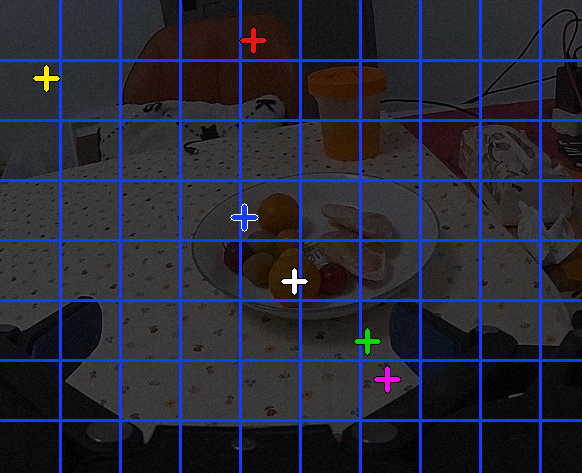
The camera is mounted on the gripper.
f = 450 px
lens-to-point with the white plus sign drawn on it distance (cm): 32.5
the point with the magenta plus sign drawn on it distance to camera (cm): 27.9
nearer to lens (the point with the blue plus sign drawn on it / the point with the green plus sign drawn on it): point with the green plus sign drawn on it
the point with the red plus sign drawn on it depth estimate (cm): 101.0
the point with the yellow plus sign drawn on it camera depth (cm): 160.2
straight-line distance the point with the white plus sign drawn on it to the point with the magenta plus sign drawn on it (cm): 9.7
